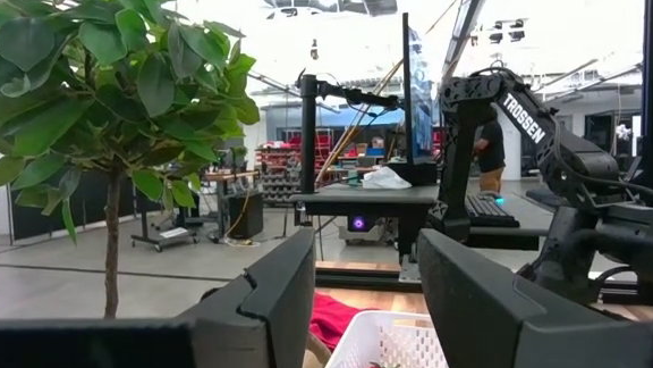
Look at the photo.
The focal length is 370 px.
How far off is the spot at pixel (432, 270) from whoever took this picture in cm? 9.2
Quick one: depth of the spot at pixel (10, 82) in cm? 21.0
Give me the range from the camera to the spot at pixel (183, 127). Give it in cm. 26.7
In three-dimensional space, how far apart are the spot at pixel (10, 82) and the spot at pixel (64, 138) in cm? 3.9
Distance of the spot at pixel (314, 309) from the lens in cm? 58.3
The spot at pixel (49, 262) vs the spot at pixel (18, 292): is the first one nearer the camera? No.
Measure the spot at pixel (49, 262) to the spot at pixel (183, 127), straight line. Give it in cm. 392.1
